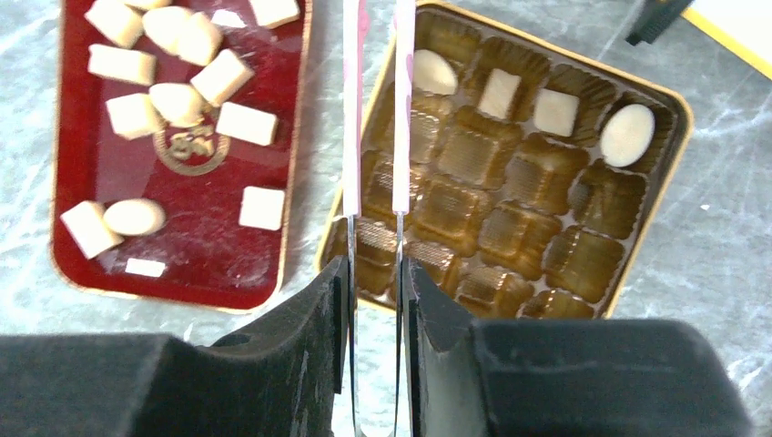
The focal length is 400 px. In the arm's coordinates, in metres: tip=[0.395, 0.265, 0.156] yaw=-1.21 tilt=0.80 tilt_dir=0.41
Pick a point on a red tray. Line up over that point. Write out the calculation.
Red tray: pixel (220, 257)
Where the gripper would land: (395, 229)
Error right in the picture: about -0.131 m
Error up in the picture: about -0.023 m
Picture right, in the arm's axes = (cos(yaw), sin(yaw)) = (cos(-1.21), sin(-1.21)) = (0.353, -0.936)
Picture up, in the arm's axes = (-sin(yaw), cos(yaw)) = (0.936, 0.353)
Move = error right * picture right + error up * picture up = -0.131 * (0.353, -0.936) + (-0.023) * (0.936, 0.353) = (-0.068, 0.114) m
Goal = tip + move = (0.395, 0.265) + (-0.068, 0.114) = (0.327, 0.379) m
Length of the move = sqrt((-0.068)^2 + 0.114^2) = 0.133 m
Lined up already (within 0.02 m)? 0.133 >= 0.02, so no
